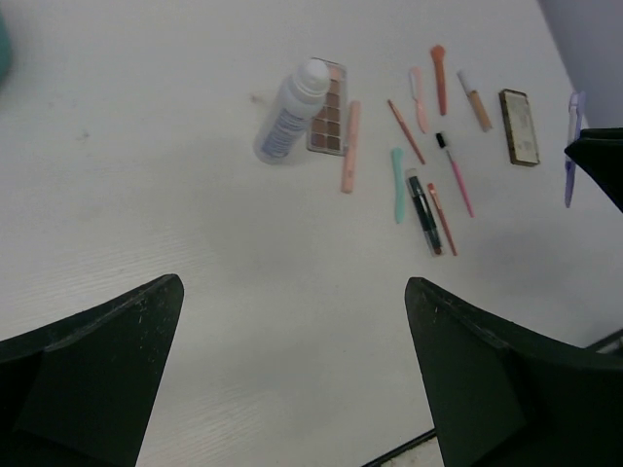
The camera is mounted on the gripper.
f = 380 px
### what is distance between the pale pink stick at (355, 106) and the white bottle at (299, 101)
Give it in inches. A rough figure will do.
about 8 inches

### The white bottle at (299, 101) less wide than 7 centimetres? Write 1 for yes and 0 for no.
1

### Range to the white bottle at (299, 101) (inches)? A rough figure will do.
about 13 inches

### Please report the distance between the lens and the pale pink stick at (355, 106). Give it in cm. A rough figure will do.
about 50 centimetres

